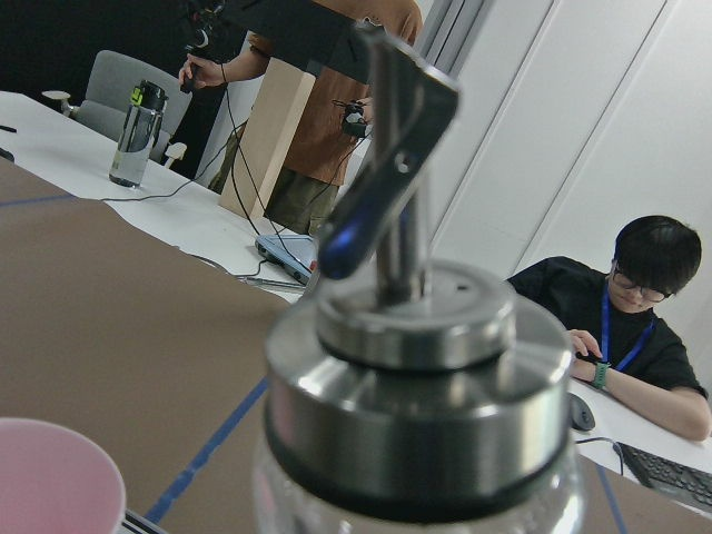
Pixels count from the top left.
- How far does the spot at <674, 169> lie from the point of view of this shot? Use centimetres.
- About 228cm.
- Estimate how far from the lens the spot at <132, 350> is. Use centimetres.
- The camera is 47cm from the spot at <132, 350>.
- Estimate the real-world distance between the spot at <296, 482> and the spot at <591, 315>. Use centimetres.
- About 142cm, straight-line.
